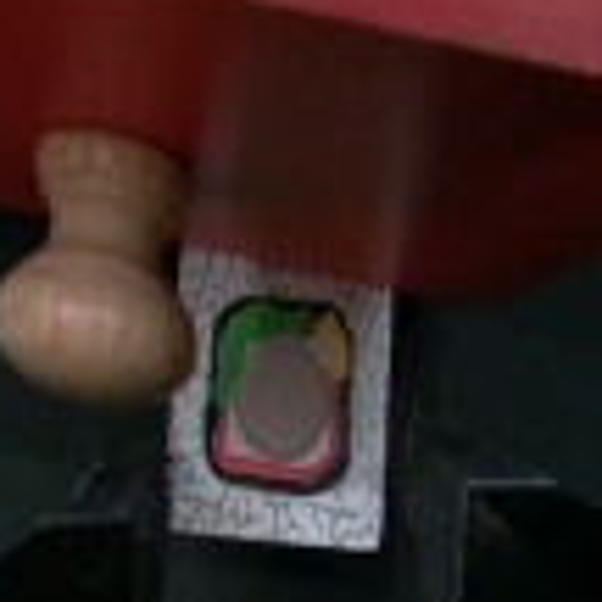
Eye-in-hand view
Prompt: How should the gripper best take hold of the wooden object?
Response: It should close gently around the narrower neck, where the rounded end would help prevent slipping.

Prompt: How far off is the surface at (588,41) from whoever took this picture?
Response: 6.6 cm.

Prompt: What's the camera depth reading for the small round wooden knob @ (80,314)?
Response: 9.3 cm.

Prompt: The surface at (571,409) farther than the surface at (69,326) by?
Response: 7.8 cm.

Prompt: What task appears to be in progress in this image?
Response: The gripper appears to be positioned close to a patterned card-like piece and a rounded object, possibly in order to grasp one of them.

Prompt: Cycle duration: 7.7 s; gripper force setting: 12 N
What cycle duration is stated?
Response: The stated cycle duration is 7.7 s.

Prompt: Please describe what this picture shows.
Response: The picture shows a rounded, light-brown wooden knob and a white piece with a crackle-like pattern and a green, yellow and red design, set beneath a red surface with dark gripper parts near the lower edge.

Prompt: How do the surface at (376,8) and the surface at (209,510) compare, which is closer to the camera?
Response: The surface at (376,8).

